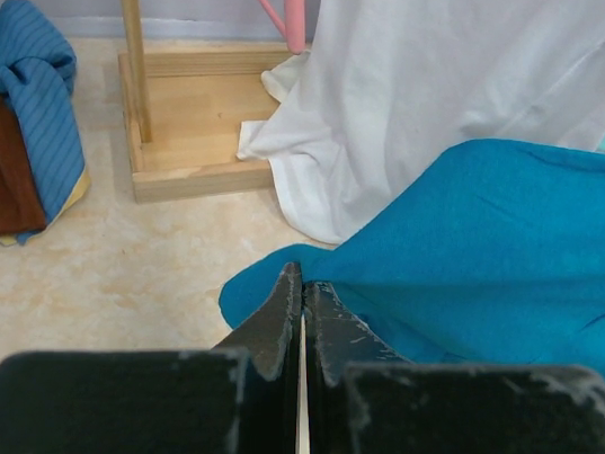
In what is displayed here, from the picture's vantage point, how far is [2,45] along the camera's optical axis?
0.575 m

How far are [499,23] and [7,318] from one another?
60.0cm

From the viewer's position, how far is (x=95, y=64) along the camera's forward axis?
0.683m

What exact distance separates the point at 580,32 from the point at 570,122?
0.072 metres

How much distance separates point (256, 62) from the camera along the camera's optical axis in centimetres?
72.4

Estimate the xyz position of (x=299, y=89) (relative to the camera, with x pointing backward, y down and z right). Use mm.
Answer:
(-677, -213, -5)

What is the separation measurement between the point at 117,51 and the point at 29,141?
0.259m

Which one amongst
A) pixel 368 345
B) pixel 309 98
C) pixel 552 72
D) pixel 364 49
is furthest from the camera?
pixel 309 98

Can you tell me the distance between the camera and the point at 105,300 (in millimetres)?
524

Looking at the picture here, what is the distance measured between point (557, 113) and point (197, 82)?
1.716 ft

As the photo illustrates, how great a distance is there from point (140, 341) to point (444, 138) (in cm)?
40.8

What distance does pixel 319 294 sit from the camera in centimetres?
11.5

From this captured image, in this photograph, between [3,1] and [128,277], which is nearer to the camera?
[128,277]

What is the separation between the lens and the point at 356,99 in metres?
0.567

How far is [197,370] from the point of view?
1.33 inches

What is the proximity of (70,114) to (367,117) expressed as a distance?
0.385 m

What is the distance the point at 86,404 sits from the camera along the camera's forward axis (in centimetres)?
3.2

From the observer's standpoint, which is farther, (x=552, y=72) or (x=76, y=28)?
(x=76, y=28)

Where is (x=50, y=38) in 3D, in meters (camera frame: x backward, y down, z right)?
(-0.613, -0.266, -0.358)

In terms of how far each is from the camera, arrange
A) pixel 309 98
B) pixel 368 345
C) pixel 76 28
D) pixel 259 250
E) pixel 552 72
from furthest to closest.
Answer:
pixel 76 28 > pixel 309 98 > pixel 259 250 > pixel 552 72 > pixel 368 345

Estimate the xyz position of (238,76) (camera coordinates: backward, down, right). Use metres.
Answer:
(-0.727, -0.251, -0.107)

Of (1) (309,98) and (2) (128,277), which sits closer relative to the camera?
(2) (128,277)

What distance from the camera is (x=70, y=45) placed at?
27.26 inches
